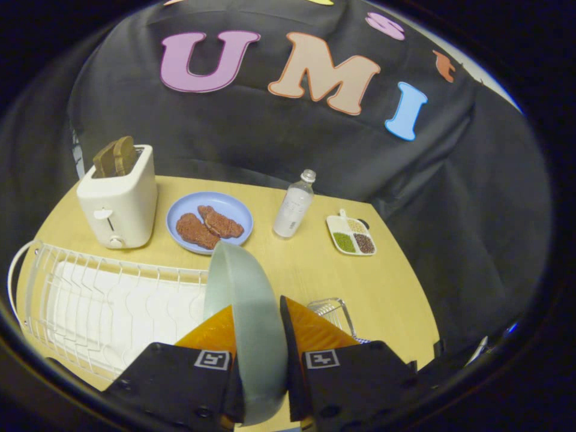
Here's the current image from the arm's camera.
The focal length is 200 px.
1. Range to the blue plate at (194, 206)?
46.4 cm from the camera.
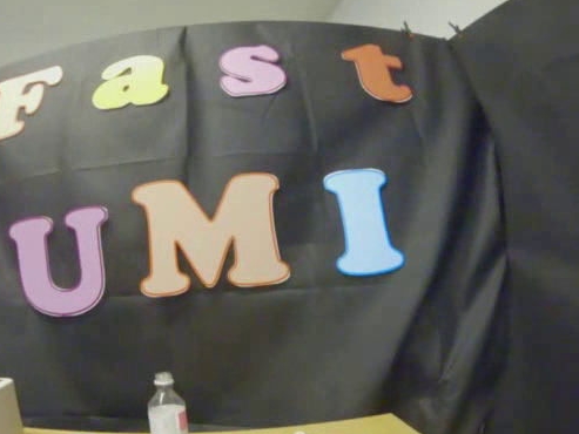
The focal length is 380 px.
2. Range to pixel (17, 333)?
80.1 cm from the camera.
